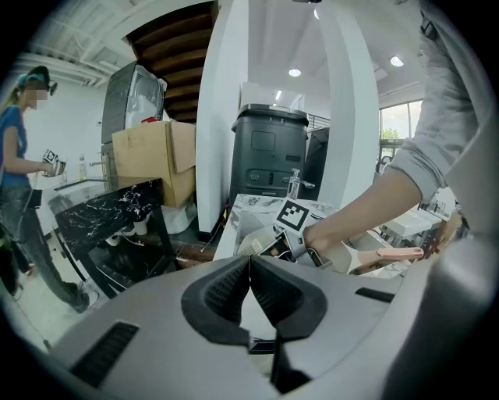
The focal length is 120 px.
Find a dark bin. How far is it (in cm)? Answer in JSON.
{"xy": [269, 152], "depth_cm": 78.6}
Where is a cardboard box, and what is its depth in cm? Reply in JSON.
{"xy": [152, 156], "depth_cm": 50.3}
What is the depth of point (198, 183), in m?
0.78
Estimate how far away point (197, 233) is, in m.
1.01
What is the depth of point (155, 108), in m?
0.97
